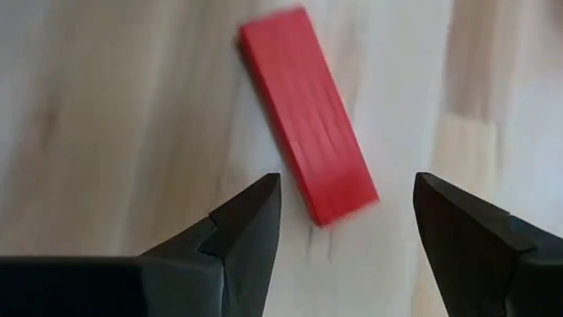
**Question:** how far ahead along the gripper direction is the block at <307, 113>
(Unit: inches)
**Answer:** roughly 1.5 in

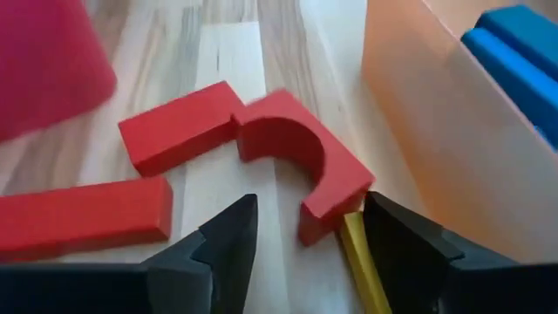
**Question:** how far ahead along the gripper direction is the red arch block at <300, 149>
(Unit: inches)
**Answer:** roughly 1.1 in

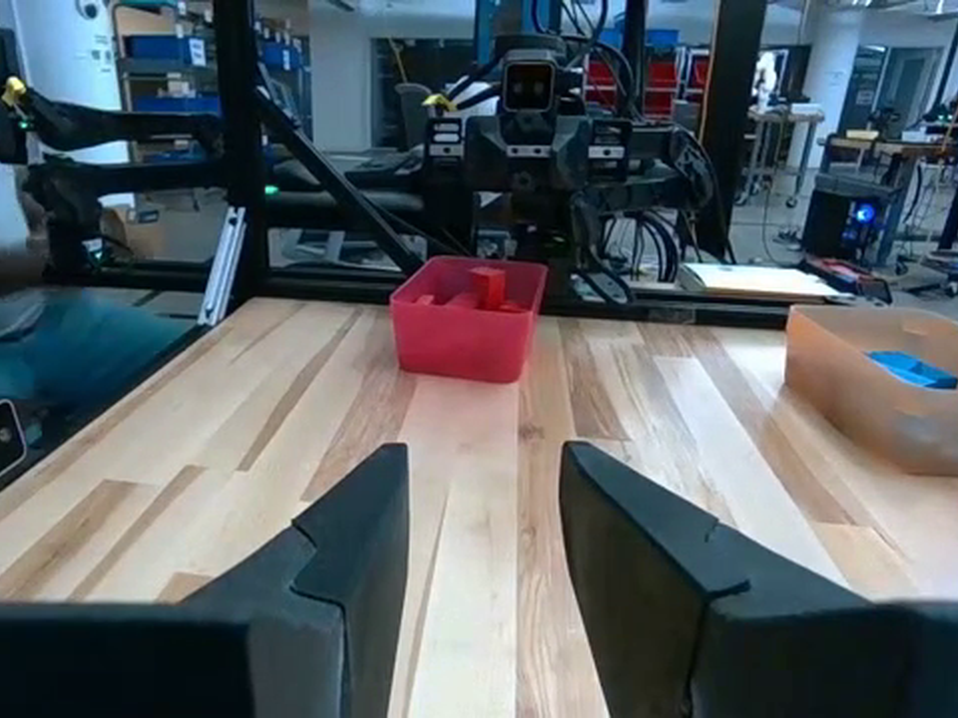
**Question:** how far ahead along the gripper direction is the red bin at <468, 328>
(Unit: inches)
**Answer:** roughly 17.1 in

